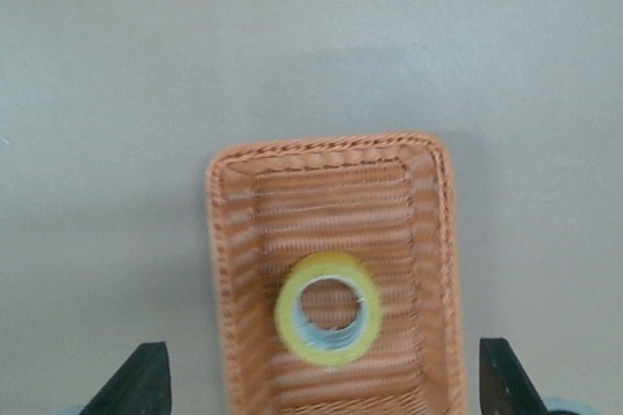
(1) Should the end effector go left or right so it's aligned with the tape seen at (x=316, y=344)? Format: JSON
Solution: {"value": "left"}
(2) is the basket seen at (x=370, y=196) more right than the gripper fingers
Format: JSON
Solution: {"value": true}
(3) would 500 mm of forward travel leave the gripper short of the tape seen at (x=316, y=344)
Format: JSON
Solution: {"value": false}
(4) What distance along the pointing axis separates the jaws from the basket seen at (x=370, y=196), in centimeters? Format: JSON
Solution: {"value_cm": 41.9}
